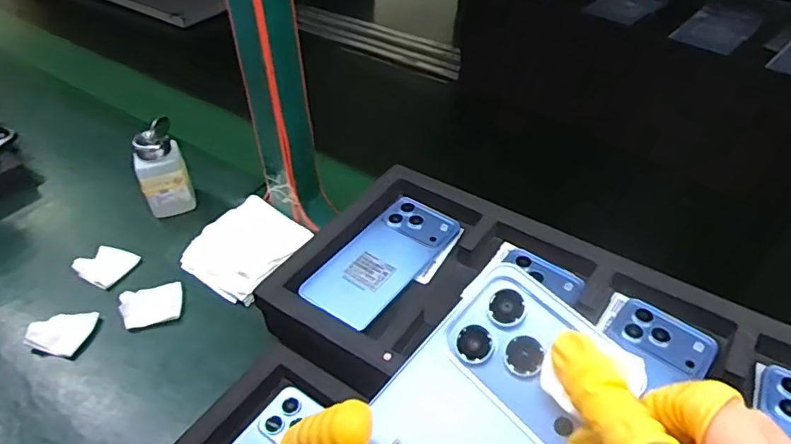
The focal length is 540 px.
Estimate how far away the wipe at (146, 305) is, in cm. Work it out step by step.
Endpoints: (118, 310), (183, 298)
Physical size ~ 6.9 cm
Apparent size = sqrt((183 - 118)**2 + (310 - 298)**2) = 66 px
Distance from the camera = focal length * physical size / apparent size = 540 * 6.9 / 66 = 56.5 cm
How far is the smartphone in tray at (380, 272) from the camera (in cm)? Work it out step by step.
Endpoints: (328, 313), (440, 213)
Physical size ~ 14.4 cm
Apparent size = sqrt((440 - 328)**2 + (313 - 213)**2) = 150 px
Distance from the camera = focal length * physical size / apparent size = 540 * 14.4 / 150 = 51.8 cm
